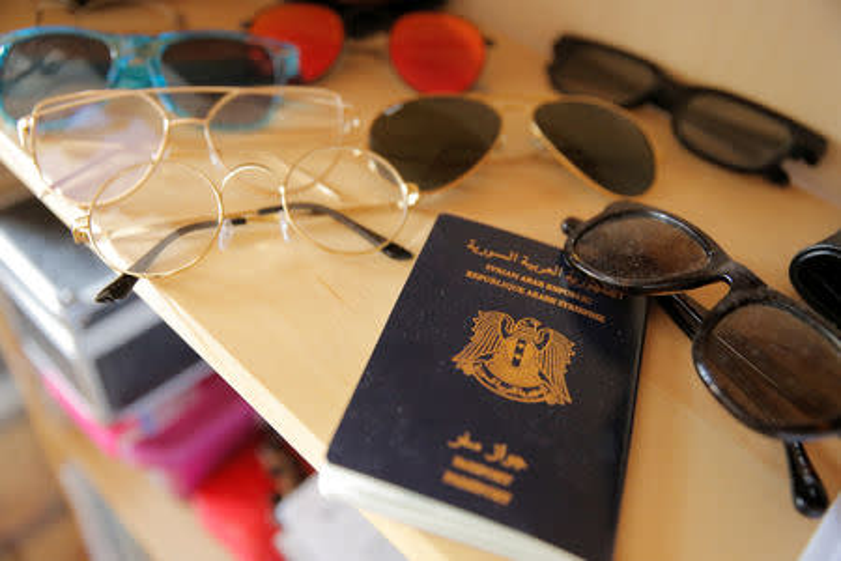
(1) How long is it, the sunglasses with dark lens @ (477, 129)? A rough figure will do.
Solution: 13 centimetres
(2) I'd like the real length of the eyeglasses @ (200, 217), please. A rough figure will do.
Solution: 14 centimetres
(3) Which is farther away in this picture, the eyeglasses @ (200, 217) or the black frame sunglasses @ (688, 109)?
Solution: the black frame sunglasses
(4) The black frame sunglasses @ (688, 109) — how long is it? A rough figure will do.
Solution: 14 centimetres
